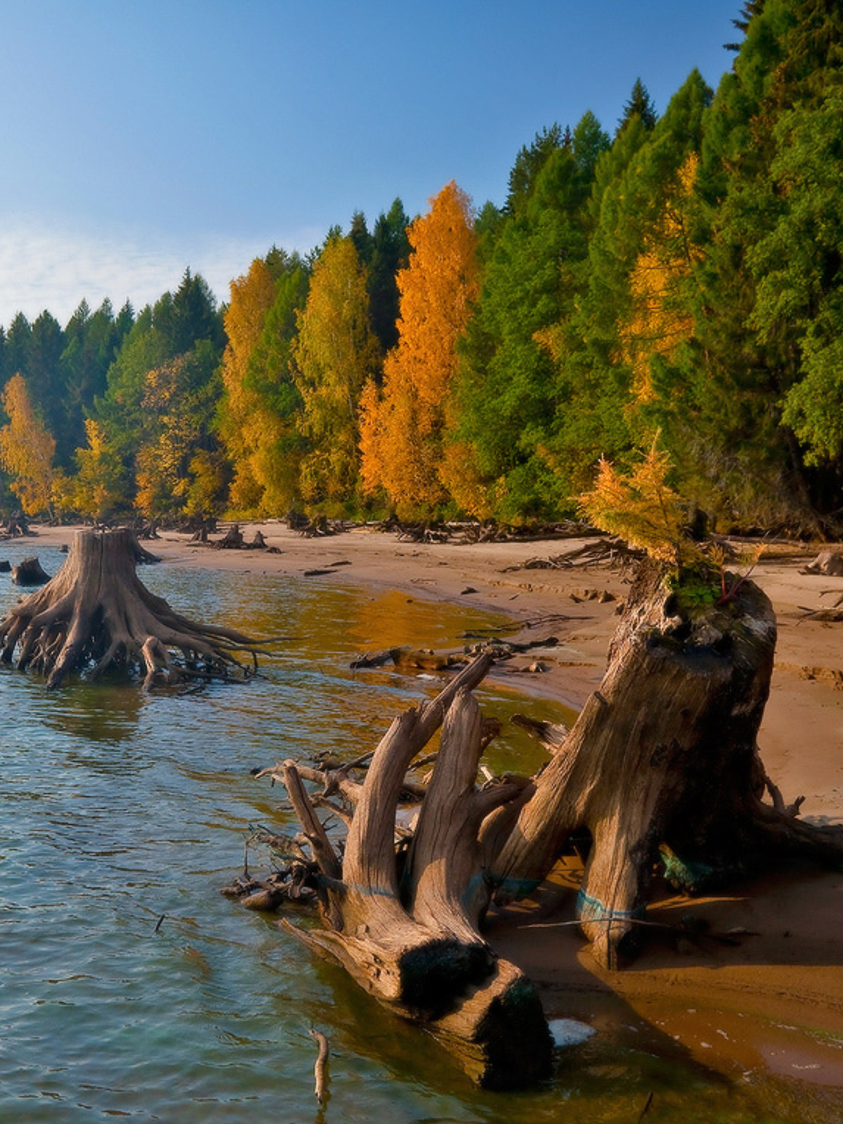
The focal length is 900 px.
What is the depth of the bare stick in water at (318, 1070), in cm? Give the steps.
Edges: (314, 1028), (321, 1103)
True span ≈ 38.5 cm
Apparent span = √((321 - 314)² + (1103 - 1028)²) = 75 px
Distance from the camera = focal length · true span / apparent span = 900 · 38.5 / 75 = 462.0 cm
